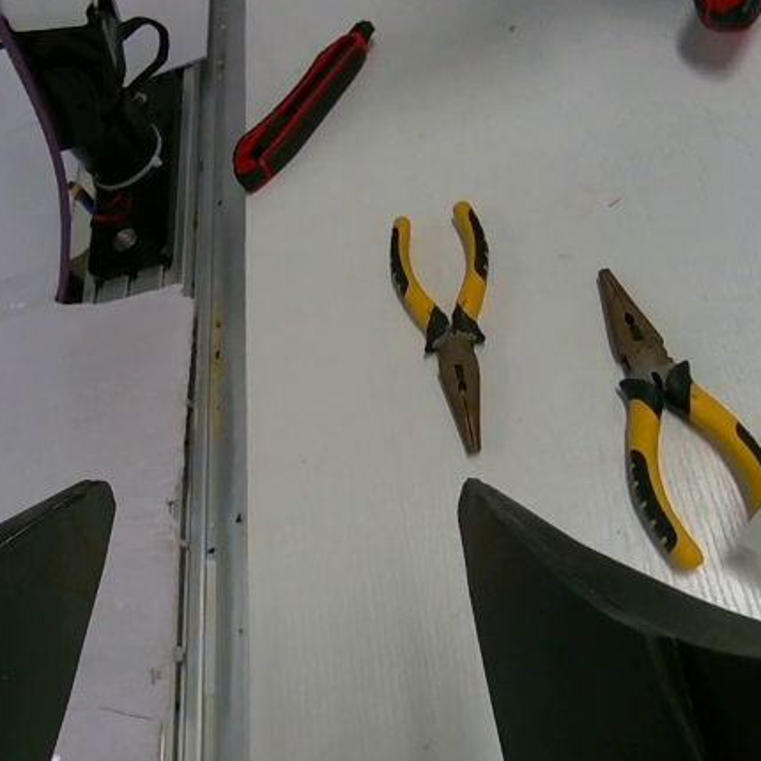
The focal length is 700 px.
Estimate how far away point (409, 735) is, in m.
0.329
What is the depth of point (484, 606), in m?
0.132
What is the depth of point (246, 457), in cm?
42.4
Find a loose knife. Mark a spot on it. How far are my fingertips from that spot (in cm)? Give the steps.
Where the fingertips would meet: pixel (284, 500), depth ≈ 14.9 cm
Loose knife: pixel (303, 103), depth ≈ 50.5 cm
Ahead = object depth − fingertip depth = 50.5 − 14.9 = 35.6 cm
Right of the fingertips ≈ -0.1 cm
Down from the fingertips ≈ -25.0 cm
Straight-line distance = √(ahead² + right² + down²) = √(35.6² + (-0.1)² + (-25.0)²) = 43.5 cm
